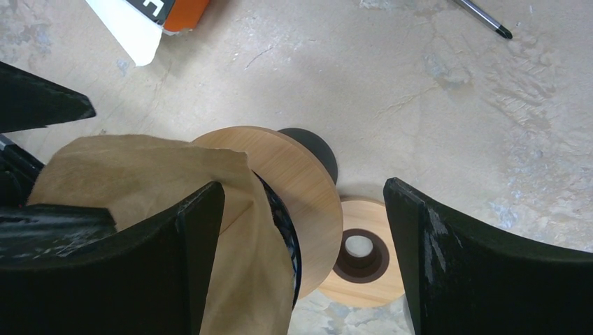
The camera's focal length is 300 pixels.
Please determine whether the spot at <145, 292> is closer to the camera than the spot at <448, 123>.
yes
How far from the camera would you say the spot at <355, 142> is?
30.4cm
Depth to the spot at <578, 75>, please.
25.2cm
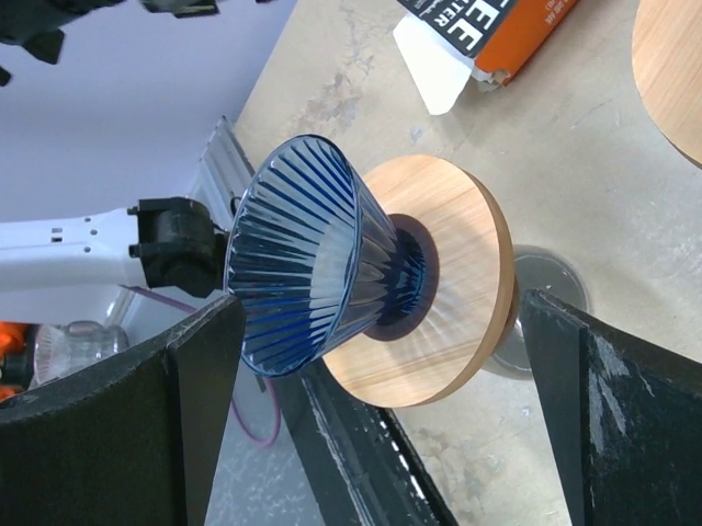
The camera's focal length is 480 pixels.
Please determine whether the spot at <47, 438> is closer to the camera than the spot at <405, 378>.
yes
How far from the camera would you say the spot at <442, 34> is?
34.4cm
Depth to the spot at <24, 183>, please.
67.7cm
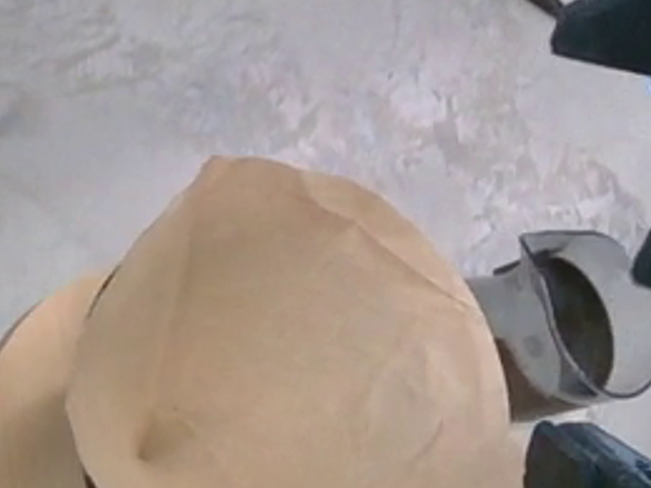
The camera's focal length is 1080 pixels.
Please determine whether the spot at <8, 241> is closer to the camera than the spot at <301, 274>.
no
How far from the camera would you say the spot at <624, 271> is?
45.1cm
Depth to the spot at <151, 241>, please.
22.8cm
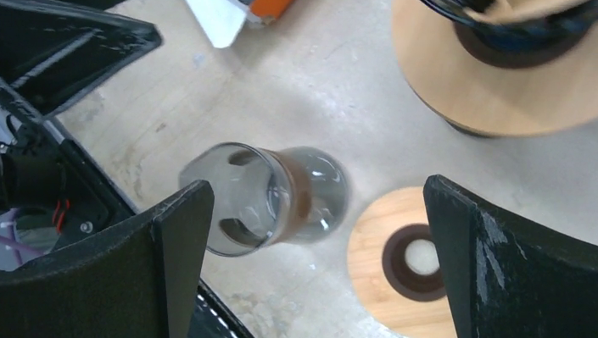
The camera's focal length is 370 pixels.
How far from the camera would you say the spot at <370, 119> is?
33.0cm
Depth to the spot at <148, 187>, please.
42.8cm
